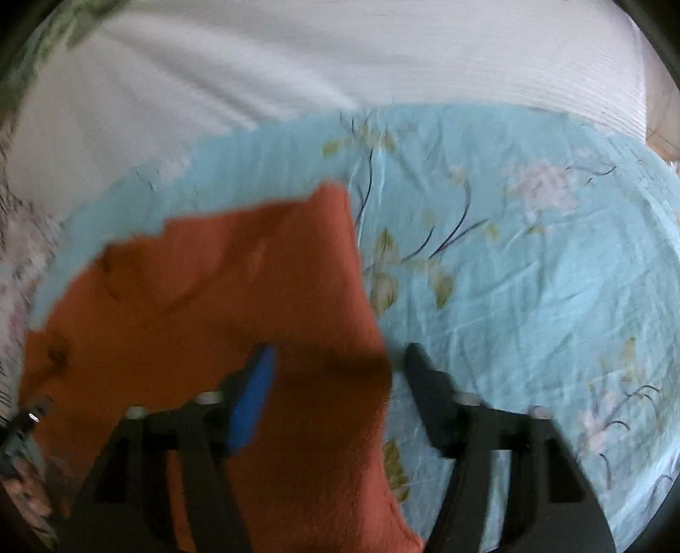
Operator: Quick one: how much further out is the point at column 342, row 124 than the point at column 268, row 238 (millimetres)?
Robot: 59 mm
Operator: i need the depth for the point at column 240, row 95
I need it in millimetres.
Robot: 221 mm
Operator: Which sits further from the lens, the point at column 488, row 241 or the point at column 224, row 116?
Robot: the point at column 224, row 116
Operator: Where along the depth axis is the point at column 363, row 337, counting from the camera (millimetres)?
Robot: 129 mm
